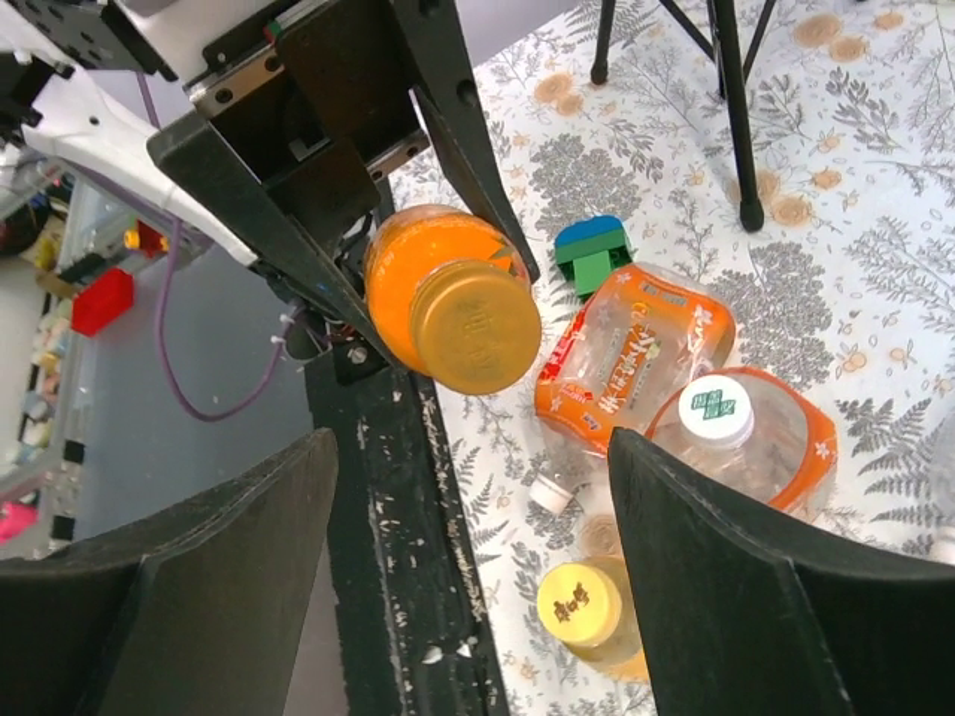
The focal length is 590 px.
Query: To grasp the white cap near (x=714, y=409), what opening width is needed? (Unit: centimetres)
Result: The width across the white cap near (x=714, y=409) works out to 3.0 cm.
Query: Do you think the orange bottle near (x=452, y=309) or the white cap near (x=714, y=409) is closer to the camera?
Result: Of the white cap near (x=714, y=409) and the orange bottle near (x=452, y=309), the one nearer the lens is the orange bottle.
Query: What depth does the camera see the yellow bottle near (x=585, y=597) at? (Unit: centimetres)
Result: The yellow bottle near (x=585, y=597) sits 22.3 cm from the camera.
